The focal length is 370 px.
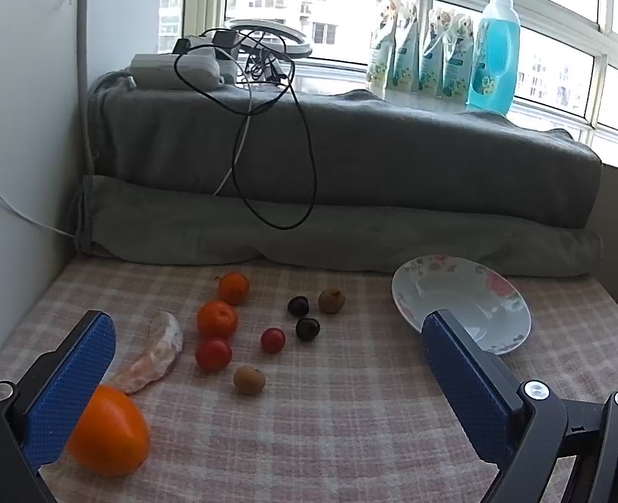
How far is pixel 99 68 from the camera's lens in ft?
1.338

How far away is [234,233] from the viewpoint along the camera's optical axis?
1.458 ft

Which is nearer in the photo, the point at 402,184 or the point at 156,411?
the point at 156,411

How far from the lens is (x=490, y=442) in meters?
0.071

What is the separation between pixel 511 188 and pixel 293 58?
595mm

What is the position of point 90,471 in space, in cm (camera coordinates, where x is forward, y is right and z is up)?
(20.4, -15.6, -17.4)

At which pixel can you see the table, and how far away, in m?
(336, 466), 0.251 m

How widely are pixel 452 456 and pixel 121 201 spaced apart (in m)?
0.466

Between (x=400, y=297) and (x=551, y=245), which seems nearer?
(x=400, y=297)

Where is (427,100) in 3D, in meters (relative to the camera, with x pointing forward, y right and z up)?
(0.770, 0.283, 0.340)

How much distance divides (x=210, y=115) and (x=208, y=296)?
220mm

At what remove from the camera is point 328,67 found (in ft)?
3.485

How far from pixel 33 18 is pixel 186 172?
11.14 inches

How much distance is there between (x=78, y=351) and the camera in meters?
0.080

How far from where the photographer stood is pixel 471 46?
2.292 feet

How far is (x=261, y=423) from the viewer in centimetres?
27.8

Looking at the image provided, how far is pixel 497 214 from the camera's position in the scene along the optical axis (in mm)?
509

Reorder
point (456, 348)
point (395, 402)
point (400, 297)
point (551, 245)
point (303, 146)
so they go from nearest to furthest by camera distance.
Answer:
1. point (456, 348)
2. point (395, 402)
3. point (400, 297)
4. point (303, 146)
5. point (551, 245)
